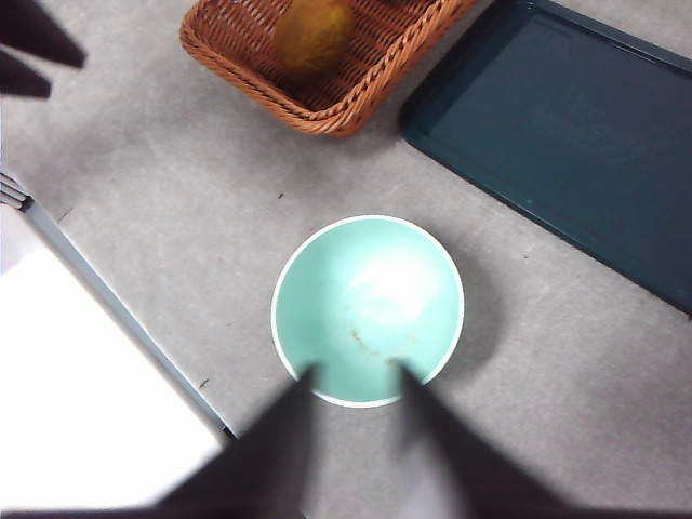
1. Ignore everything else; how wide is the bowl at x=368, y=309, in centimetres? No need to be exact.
Approximately 12 centimetres.
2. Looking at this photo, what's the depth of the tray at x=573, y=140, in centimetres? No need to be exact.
Around 36 centimetres.
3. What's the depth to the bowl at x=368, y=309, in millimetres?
Its depth is about 351 millimetres.
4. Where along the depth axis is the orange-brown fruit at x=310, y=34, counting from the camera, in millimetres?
Roughly 379 millimetres.
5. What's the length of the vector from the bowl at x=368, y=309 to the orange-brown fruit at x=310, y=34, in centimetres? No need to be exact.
Close to 22 centimetres.
